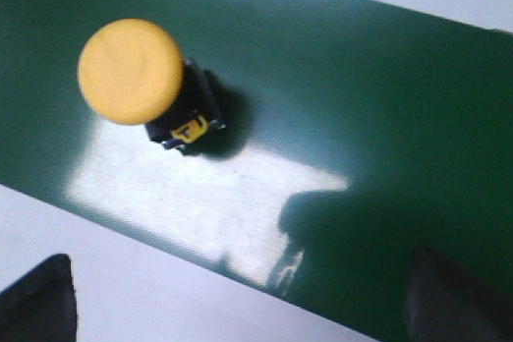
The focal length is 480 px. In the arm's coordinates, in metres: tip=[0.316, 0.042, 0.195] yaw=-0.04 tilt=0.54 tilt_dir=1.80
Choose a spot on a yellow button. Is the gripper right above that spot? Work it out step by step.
Yellow button: pixel (131, 61)
Where the gripper would land: (288, 261)
Gap right in the picture ≈ -0.041 m
Gap up in the picture ≈ 0.068 m
Picture right, in the arm's axes = (cos(yaw), sin(yaw)) = (cos(-0.04), sin(-0.04)) = (0.999, -0.040)
Picture up, in the arm's axes = (-sin(yaw), cos(yaw)) = (0.040, 0.999)
Move = gap right × picture right + gap up × picture up = -0.041 × (0.999, -0.040) + 0.068 × (0.040, 0.999) = (-0.038, 0.070) m
New position = tip + move = (0.316, 0.042) + (-0.038, 0.070) = (0.278, 0.112) m
Distance to move = √((-0.038)² + 0.070²) = 0.080 m
Lined up (within 0.02 m)? 0.080 ≥ 0.02, so no
